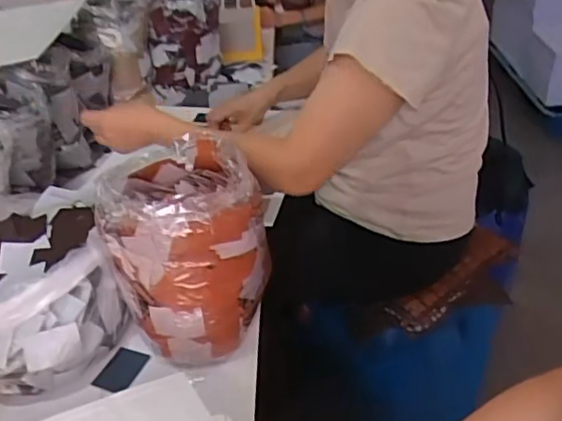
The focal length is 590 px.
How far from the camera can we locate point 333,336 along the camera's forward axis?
1210 mm

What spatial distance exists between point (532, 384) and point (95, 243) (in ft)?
1.694

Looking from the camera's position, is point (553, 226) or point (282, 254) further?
point (553, 226)

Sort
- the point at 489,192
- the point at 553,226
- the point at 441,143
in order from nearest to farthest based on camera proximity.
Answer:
the point at 441,143 < the point at 489,192 < the point at 553,226

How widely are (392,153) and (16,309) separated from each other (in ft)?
1.907

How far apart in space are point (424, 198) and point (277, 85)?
0.358 m

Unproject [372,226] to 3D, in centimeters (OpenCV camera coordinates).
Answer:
(15.5, 2.8, 101.2)

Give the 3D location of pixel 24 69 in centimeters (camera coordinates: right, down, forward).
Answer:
(-47.3, -26.1, 106.6)

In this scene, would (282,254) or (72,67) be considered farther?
(72,67)

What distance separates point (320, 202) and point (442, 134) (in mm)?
259

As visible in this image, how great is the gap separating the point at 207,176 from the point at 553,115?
7.538ft

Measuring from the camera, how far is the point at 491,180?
1.307 metres

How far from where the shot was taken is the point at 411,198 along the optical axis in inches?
37.03

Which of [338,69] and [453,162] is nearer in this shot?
[338,69]

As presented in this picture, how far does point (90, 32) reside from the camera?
4.549 feet

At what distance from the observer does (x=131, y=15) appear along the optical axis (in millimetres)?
1419

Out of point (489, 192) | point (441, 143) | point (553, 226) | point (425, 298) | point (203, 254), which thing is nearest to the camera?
point (203, 254)

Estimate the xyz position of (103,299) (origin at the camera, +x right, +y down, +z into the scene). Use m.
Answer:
(-0.225, 0.112, 0.735)

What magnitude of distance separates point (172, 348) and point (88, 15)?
3.107ft

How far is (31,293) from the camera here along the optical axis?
2.259 feet

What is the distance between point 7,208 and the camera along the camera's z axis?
0.843m

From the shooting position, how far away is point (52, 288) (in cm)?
69.3

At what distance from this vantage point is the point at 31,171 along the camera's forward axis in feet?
3.305
